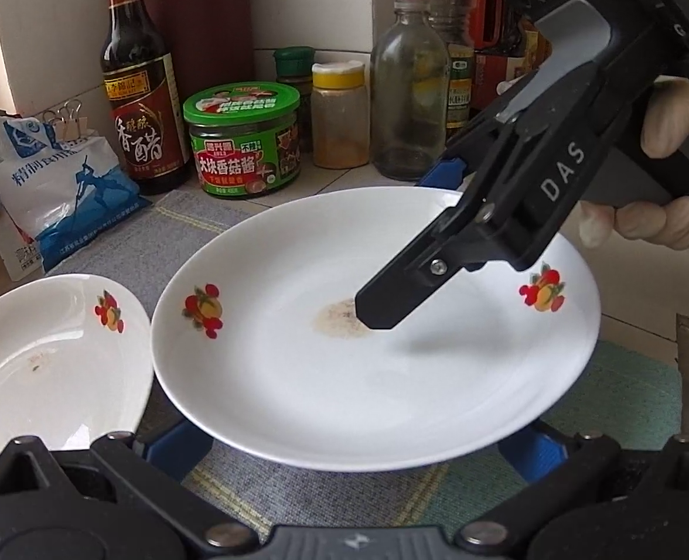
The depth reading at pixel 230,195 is 36.6 centimeters.
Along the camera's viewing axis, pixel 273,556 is 5.3 centimeters out.
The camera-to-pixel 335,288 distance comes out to 19.7 centimeters.
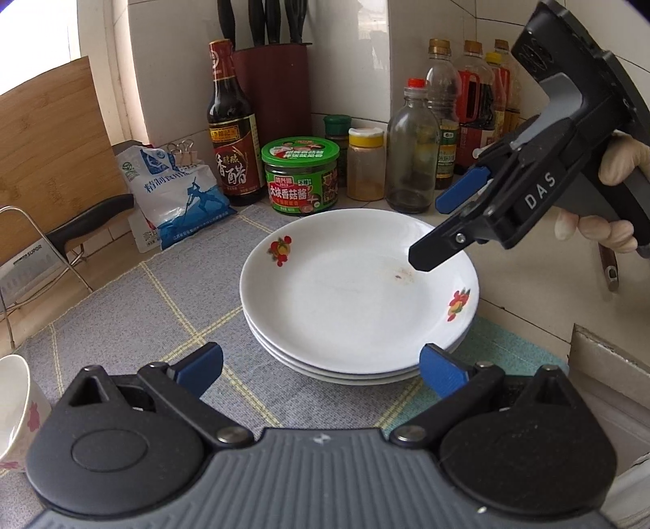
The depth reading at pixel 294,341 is 20.8 centimeters.
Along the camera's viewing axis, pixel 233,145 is 37.0 centimeters out.
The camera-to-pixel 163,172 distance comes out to 35.8 centimeters.
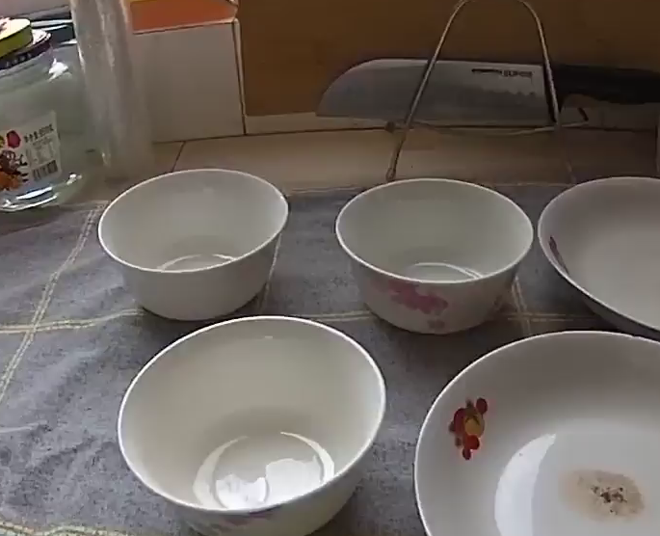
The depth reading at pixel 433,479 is 28.5 centimeters.
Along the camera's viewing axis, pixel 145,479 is 26.0 centimeters out.
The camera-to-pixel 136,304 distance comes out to 43.5 centimeters.
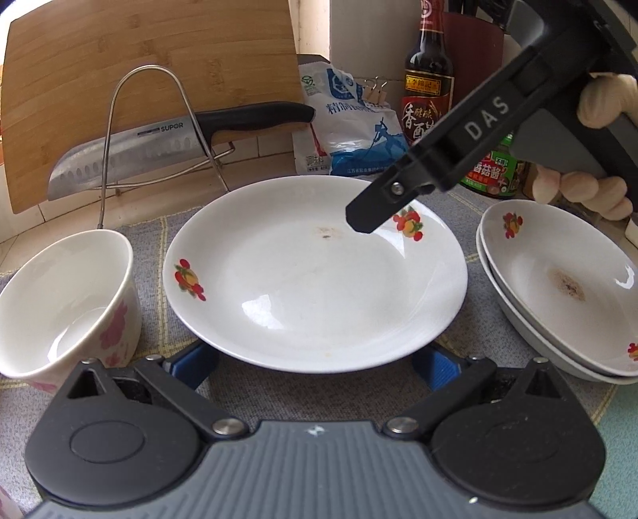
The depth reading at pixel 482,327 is 16.1 centimeters.
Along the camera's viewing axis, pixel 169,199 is 29.1 centimeters out.
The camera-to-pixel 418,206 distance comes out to 20.9 centimeters.
